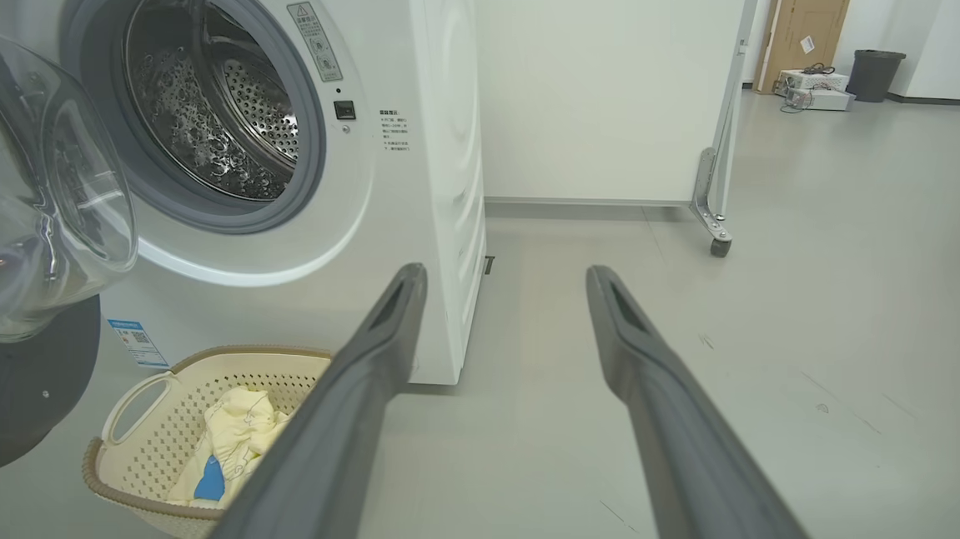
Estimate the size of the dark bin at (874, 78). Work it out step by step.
Actual size ≈ 28.7 cm
Edges: (869, 102), (881, 50)
Apparent size = sqrt((881 - 869)^2 + (102 - 50)^2) = 53 px
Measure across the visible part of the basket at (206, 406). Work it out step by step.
Actual size ≈ 24.1 cm
Edges: (132, 511), (250, 346)
Apparent size = sqrt((250 - 132)^2 + (511 - 346)^2) = 203 px
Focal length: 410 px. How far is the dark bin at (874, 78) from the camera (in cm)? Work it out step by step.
Depth = focal length * actual size / apparent size = 410 * 28.7 / 53 = 222.0 cm
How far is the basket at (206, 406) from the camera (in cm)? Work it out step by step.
Depth = focal length * actual size / apparent size = 410 * 24.1 / 203 = 48.7 cm
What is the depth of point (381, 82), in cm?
43.1
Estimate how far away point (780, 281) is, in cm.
95.3
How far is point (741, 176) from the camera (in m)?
1.516
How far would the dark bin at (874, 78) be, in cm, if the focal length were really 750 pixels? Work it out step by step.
Depth = focal length * actual size / apparent size = 750 * 28.7 / 53 = 406.1 cm
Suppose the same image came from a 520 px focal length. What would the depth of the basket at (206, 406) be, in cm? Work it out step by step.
Depth = focal length * actual size / apparent size = 520 * 24.1 / 203 = 61.7 cm
